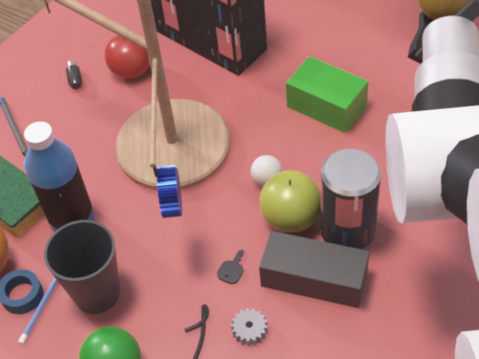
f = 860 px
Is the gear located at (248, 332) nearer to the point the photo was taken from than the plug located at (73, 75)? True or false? true
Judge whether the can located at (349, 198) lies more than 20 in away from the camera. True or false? true
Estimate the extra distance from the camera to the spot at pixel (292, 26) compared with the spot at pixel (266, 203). Around 10.0 in, I think.
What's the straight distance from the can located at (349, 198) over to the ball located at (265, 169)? Roughly 6.3 in.
